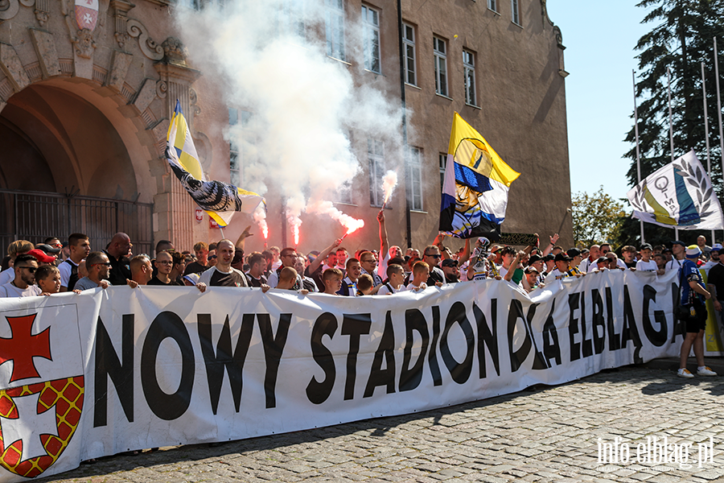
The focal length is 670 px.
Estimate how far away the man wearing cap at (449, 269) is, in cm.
932.0
